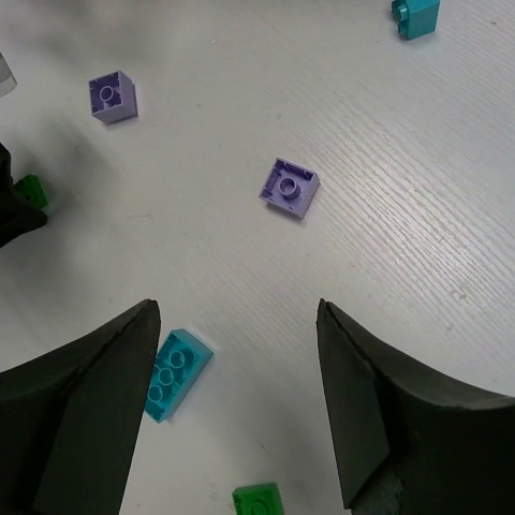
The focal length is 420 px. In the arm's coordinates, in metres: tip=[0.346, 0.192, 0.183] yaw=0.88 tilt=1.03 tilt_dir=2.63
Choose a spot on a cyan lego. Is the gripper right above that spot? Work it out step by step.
Cyan lego: pixel (182, 358)
Where the gripper would land: (311, 312)
Error right in the image ≈ -0.098 m
Error up in the image ≈ -0.035 m
Image right, in the arm's axes = (cos(yaw), sin(yaw)) = (cos(0.88), sin(0.88)) = (0.637, 0.771)
Image up, in the arm's axes = (-sin(yaw), cos(yaw)) = (-0.771, 0.637)
Move = error right * image right + error up * image up = -0.098 * (0.637, 0.771) + (-0.035) * (-0.771, 0.637) = (-0.035, -0.098) m
Goal = tip + move = (0.346, 0.192) + (-0.035, -0.098) = (0.311, 0.094) m
Length of the move = sqrt((-0.035)^2 + (-0.098)^2) = 0.104 m
Lined up (within 0.02 m)? 0.104 >= 0.02, so no
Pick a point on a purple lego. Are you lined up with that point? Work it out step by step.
Purple lego: pixel (290, 188)
Where the gripper would land: (311, 312)
Error right in the image ≈ -0.013 m
Error up in the image ≈ 0.091 m
Image right, in the arm's axes = (cos(yaw), sin(yaw)) = (cos(0.88), sin(0.88)) = (0.637, 0.771)
Image up, in the arm's axes = (-sin(yaw), cos(yaw)) = (-0.771, 0.637)
Move = error right * image right + error up * image up = -0.013 * (0.637, 0.771) + 0.091 * (-0.771, 0.637) = (-0.078, 0.048) m
Goal = tip + move = (0.346, 0.192) + (-0.078, 0.048) = (0.268, 0.240) m
Length of the move = sqrt((-0.078)^2 + 0.048^2) = 0.092 m
Lined up (within 0.02 m)? 0.092 >= 0.02, so no
